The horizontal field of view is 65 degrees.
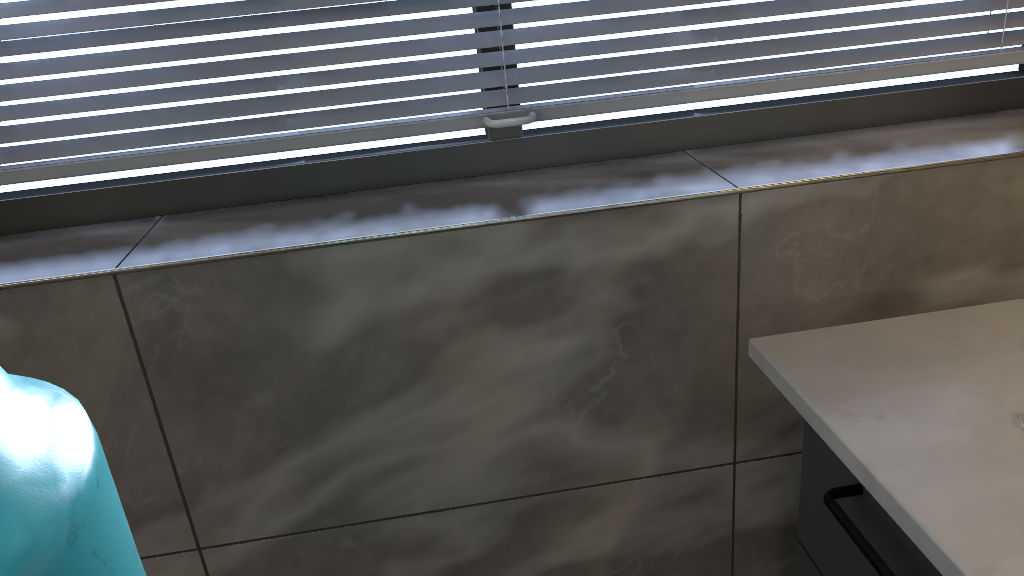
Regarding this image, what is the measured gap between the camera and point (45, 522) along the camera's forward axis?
16.8 centimetres

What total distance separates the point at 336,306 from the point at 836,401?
0.462m

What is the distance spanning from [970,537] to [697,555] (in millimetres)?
480

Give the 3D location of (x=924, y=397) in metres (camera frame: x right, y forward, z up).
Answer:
(0.342, 0.665, -0.091)

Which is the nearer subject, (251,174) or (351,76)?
(351,76)

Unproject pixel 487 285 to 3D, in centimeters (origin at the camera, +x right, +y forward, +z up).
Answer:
(-2.4, 79.1, 0.2)

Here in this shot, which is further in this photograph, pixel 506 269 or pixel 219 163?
pixel 219 163

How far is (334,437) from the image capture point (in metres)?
0.834

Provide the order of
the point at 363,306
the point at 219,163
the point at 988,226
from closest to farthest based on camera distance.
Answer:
1. the point at 363,306
2. the point at 988,226
3. the point at 219,163

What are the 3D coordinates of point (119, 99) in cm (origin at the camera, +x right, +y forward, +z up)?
(-39.4, 80.4, 18.9)

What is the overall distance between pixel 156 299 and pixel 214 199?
7.02 inches

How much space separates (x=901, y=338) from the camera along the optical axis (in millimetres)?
759

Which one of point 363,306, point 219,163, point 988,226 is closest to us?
point 363,306

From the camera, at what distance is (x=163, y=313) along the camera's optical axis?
758 millimetres

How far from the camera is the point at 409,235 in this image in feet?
2.492

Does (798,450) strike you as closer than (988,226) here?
No

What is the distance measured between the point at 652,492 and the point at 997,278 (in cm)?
44.2

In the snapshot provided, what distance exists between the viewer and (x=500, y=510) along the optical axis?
0.897m

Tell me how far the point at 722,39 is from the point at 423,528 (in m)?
0.623

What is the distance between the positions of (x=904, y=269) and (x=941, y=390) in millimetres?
212

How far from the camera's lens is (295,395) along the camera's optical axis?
809mm

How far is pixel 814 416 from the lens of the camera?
66.4 centimetres

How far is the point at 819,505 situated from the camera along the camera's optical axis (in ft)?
2.614
